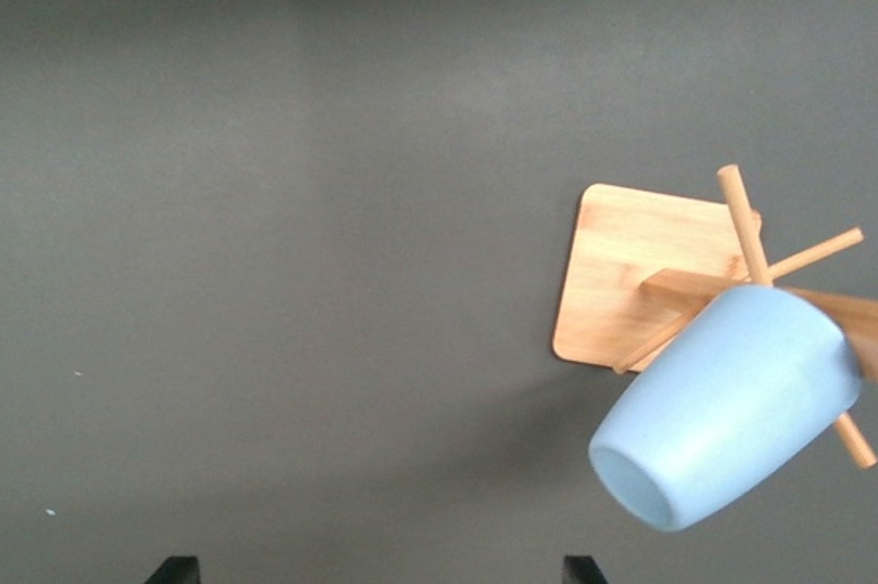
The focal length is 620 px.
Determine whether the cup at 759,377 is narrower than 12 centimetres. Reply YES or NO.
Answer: YES
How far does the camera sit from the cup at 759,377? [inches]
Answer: 10.4 inches
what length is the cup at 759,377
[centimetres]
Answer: 12.2 centimetres
